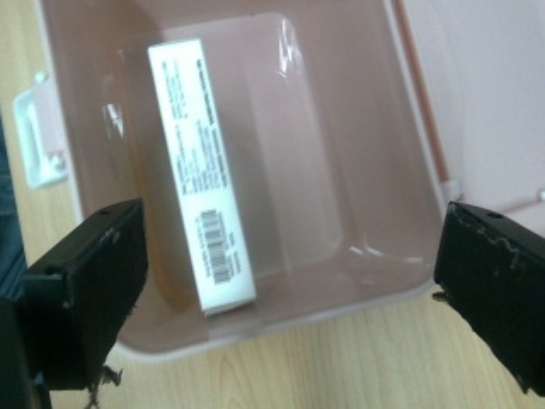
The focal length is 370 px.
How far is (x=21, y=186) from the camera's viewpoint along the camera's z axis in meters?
0.260

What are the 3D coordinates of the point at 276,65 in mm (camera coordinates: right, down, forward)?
(3, -109, 289)

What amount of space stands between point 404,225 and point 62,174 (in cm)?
17.7

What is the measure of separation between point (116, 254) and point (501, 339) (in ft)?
0.272

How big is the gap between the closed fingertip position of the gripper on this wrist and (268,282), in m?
0.170

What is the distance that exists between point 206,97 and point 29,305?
14.7cm

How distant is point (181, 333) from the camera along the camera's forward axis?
16.5 centimetres

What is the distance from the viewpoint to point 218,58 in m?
0.283

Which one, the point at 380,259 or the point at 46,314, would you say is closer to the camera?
the point at 46,314

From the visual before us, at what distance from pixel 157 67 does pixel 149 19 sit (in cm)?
11.3

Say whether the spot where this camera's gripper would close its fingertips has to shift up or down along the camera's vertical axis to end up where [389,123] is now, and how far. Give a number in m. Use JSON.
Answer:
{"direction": "up", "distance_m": 0.052}

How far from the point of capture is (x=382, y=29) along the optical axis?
0.611 ft

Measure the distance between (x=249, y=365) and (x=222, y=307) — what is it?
115 millimetres

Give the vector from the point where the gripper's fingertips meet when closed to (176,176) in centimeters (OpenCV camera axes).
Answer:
(-5.2, -2.3, 7.3)

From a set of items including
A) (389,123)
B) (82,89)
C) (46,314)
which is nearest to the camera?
(46,314)

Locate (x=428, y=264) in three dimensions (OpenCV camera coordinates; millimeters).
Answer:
(78, 31, 190)

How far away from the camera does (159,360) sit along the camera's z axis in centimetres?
14.3

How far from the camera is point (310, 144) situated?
0.288m

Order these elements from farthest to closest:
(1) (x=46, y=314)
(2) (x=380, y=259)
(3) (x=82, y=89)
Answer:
(2) (x=380, y=259), (3) (x=82, y=89), (1) (x=46, y=314)

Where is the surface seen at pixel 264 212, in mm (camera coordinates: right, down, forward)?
(-6, 6, 280)

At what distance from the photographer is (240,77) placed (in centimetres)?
28.5

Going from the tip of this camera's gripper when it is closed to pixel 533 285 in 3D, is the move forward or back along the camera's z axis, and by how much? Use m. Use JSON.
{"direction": "back", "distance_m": 0.042}

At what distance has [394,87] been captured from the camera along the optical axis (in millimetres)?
188

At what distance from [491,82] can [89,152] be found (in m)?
0.226

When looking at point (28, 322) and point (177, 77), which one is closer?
point (28, 322)

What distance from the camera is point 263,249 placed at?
10.96 inches

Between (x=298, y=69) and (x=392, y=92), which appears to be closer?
(x=392, y=92)
